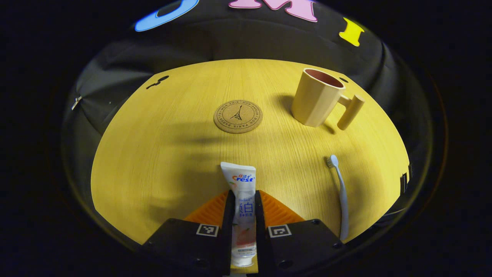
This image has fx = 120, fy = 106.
If the beige cup and the toothpaste traded places in a tray, with the beige cup moving to where the toothpaste is, which way in the image would the beige cup move, right or left?
left

Turn the image a quarter turn counterclockwise. Which of the beige cup or the toothpaste would then be further right?
the toothpaste

Suppose the image were accidentally flipped horizontally. Would the beige cup then show up to the left or right of the toothpaste?
left

